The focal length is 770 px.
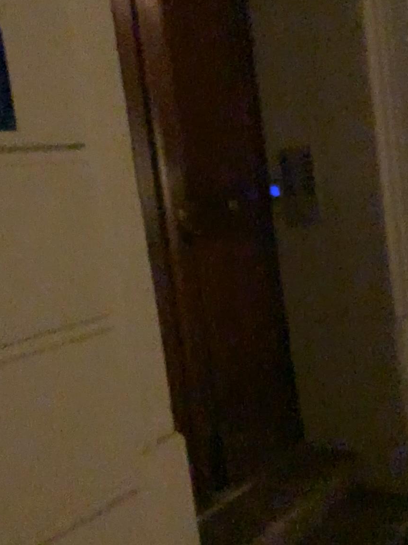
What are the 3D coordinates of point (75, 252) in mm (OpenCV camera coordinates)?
(-278, -42, 1652)

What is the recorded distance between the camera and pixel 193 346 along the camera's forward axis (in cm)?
294

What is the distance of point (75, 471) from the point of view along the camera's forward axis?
160cm

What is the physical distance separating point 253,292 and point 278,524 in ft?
3.22

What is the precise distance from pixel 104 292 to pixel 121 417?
0.29 metres

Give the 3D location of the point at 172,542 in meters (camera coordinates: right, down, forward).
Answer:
(-0.08, 0.68, 1.93)

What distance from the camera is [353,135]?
10.1 feet

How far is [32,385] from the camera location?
152 cm

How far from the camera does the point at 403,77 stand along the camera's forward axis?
10.6 ft

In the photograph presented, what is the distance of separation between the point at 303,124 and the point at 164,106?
2.09 feet

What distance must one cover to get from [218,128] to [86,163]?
1.53 meters

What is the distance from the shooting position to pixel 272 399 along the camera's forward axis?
336 cm

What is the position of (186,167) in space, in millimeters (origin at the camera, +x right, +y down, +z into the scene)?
(-70, -409, 2973)

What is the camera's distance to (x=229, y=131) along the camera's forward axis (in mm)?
3216

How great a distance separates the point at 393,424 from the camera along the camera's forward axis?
10.3 feet

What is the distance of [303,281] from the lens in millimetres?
3283
